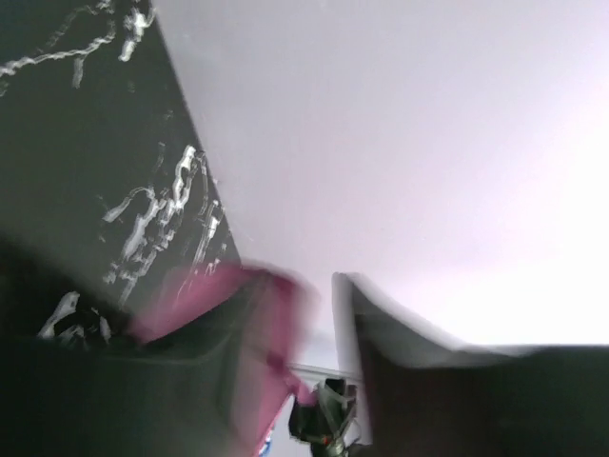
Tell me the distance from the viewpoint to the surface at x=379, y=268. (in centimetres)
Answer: 37.5 centimetres.
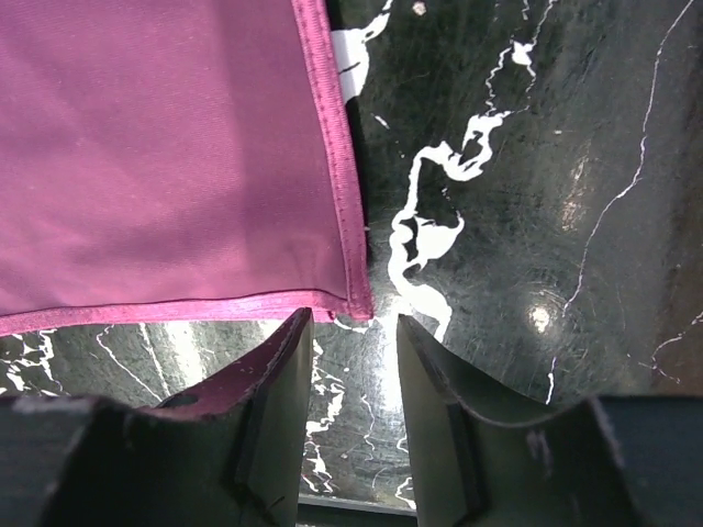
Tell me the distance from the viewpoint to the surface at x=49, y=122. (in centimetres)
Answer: 13.3 centimetres.
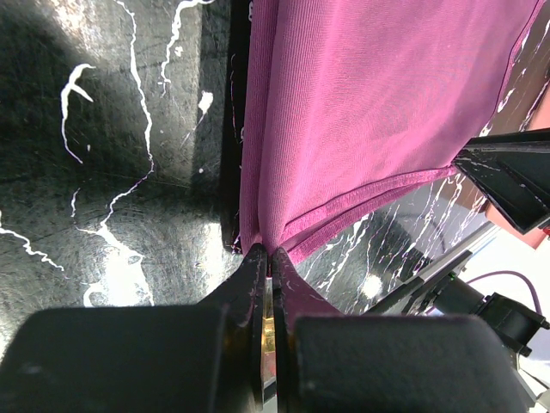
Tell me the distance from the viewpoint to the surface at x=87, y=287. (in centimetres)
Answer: 12.1 centimetres.
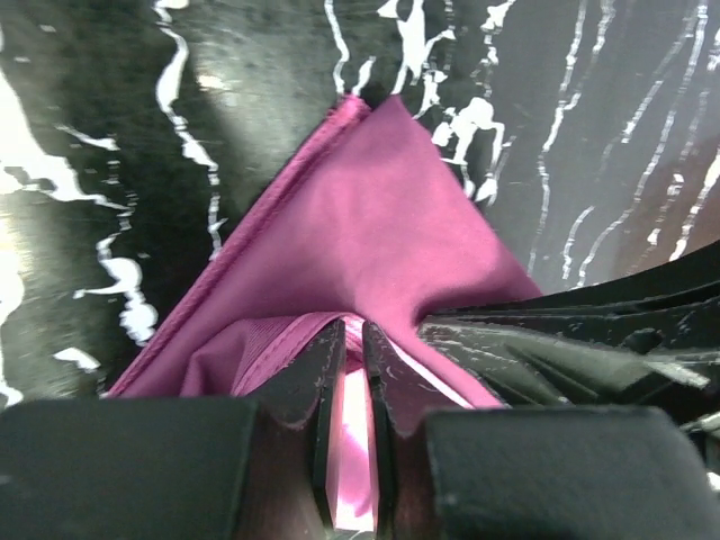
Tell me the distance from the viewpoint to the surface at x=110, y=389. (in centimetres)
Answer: 13.3 centimetres.
